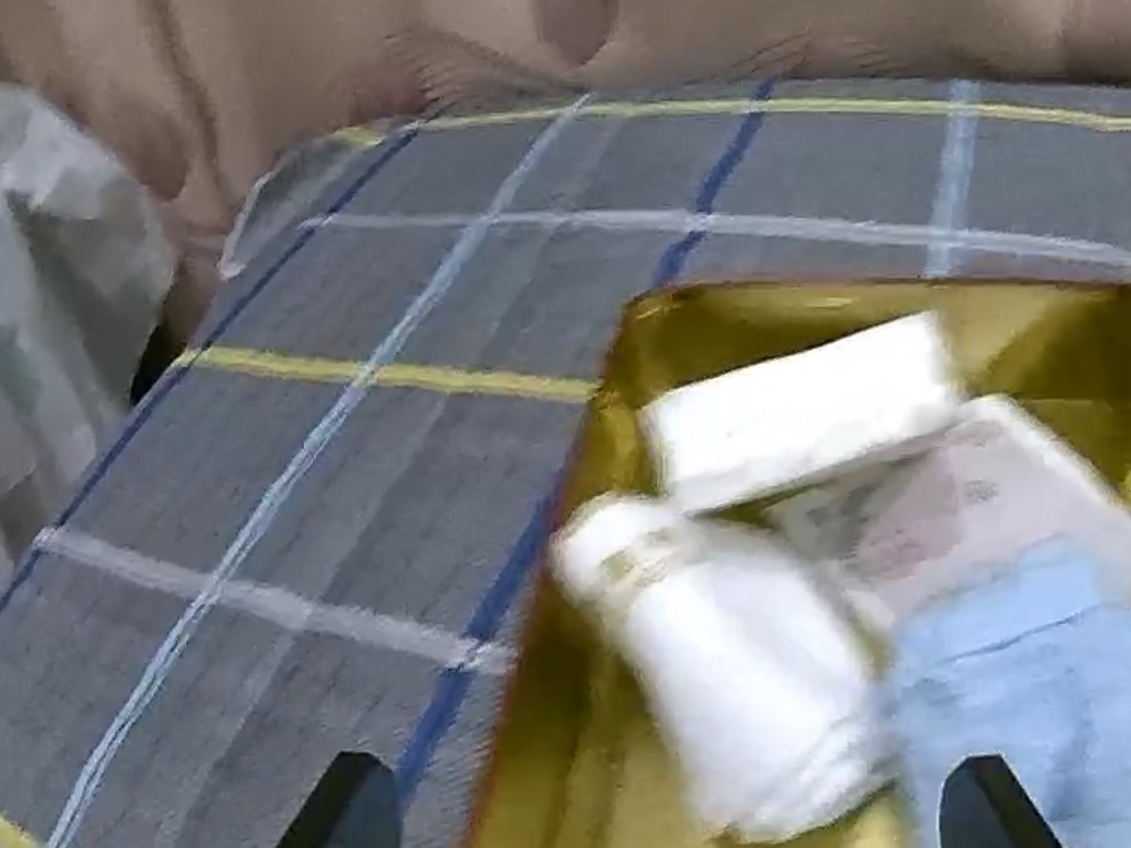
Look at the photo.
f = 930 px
Prompt: How must the rolled white towel @ (745, 663) translate in the camera frame (left/right, up/down, forward/back) to arrive where the flat white folded cloth @ (803, 405) is?
(A) 1.4 centimetres right, 5.4 centimetres down, 1.7 centimetres forward (B) 1.4 centimetres right, 5.4 centimetres up, 1.7 centimetres forward
Response: B

Prompt: Given the light blue towel @ (1046, 751), is the rolled white towel @ (745, 663) left or right of it in the image?
(A) right (B) left
Response: B

Prompt: With the pale printed cloth @ (982, 513) as the goal, is the required motion of the flat white folded cloth @ (803, 405) to the left or to the right in the image?
(A) left (B) right
Response: B

Prompt: To bring the light blue towel @ (1046, 751) over to the flat white folded cloth @ (803, 405), does the robot need to move it down or up in the image?
(A) up (B) down
Response: A

Prompt: Up or down: where is the rolled white towel @ (745, 663) in the image relative to the pale printed cloth @ (982, 513)?
(A) up (B) down
Response: B

Prompt: is the flat white folded cloth @ (803, 405) narrow enough for a gripper opening of 1.2 centimetres?
(A) Yes (B) No
Response: B

